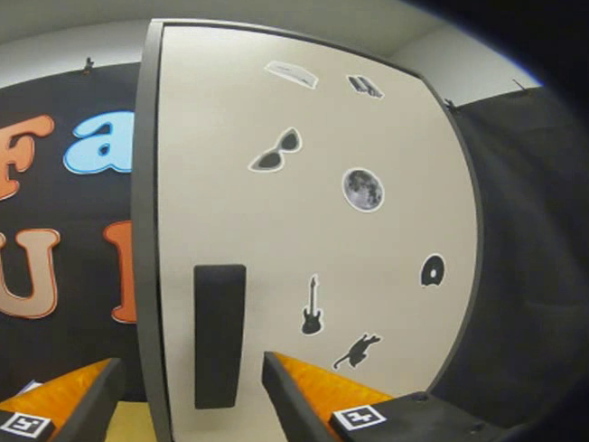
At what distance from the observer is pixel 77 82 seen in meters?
0.606

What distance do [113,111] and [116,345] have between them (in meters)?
0.690

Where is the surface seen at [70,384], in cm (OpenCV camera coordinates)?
(-8.5, 7.6, 7.6)

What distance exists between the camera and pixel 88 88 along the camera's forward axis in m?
0.616

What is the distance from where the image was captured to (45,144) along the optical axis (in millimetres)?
541

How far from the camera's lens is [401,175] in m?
0.261

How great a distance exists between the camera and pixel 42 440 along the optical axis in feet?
0.116

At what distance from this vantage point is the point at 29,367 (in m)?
0.423

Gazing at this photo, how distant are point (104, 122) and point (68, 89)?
0.705ft

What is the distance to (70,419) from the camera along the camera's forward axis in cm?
5.3

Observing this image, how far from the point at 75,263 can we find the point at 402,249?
64.4 cm

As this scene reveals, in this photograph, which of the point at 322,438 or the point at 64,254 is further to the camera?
the point at 64,254

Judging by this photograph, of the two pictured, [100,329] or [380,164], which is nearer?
[380,164]

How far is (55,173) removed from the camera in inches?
21.21

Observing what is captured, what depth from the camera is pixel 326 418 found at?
0.081m

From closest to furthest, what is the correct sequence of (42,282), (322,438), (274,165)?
(322,438) → (274,165) → (42,282)

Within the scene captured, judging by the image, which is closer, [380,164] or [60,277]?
[380,164]

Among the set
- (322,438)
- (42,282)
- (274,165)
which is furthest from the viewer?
(42,282)

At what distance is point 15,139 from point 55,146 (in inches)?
5.82

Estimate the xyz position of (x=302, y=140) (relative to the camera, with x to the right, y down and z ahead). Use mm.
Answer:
(9, -69, 218)

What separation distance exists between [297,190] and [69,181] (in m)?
0.626

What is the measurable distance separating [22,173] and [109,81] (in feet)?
1.268

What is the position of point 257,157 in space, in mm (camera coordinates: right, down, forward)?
(-23, -50, 202)
